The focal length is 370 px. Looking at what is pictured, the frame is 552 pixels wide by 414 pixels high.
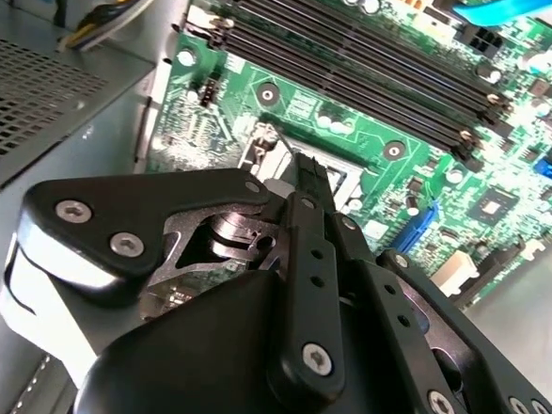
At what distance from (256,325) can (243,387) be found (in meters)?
0.015

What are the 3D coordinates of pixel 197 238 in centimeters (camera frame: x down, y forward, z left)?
(0.9, 11.2, 2.3)

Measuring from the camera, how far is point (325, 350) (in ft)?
0.223

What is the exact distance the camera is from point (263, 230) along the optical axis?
0.384 ft

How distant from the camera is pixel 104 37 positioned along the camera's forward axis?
0.165m

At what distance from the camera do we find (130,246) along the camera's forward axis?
0.073m

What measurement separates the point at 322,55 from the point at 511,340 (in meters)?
0.249

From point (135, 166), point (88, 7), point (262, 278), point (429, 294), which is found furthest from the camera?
point (135, 166)

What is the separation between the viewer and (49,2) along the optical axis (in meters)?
0.177

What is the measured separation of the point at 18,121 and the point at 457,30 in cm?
17.6

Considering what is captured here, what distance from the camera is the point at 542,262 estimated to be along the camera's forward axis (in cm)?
23.9

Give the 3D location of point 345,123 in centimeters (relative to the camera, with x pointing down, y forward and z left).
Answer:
(-4.4, 19.5, -3.6)

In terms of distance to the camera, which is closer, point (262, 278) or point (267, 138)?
point (262, 278)

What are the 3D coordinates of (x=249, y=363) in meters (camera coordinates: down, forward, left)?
(0.028, 0.067, 0.005)

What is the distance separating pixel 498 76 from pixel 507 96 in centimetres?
1.2

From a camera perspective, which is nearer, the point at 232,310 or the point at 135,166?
the point at 232,310

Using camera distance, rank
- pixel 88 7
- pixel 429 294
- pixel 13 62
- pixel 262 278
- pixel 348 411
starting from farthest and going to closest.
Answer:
pixel 88 7, pixel 13 62, pixel 429 294, pixel 262 278, pixel 348 411

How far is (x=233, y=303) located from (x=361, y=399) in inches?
1.22

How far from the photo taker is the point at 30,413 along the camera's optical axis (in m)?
0.183

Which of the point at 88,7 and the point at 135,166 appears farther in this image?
the point at 135,166

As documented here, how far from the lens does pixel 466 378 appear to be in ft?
0.299

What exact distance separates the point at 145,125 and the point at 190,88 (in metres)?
0.044

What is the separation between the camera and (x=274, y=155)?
0.204 metres
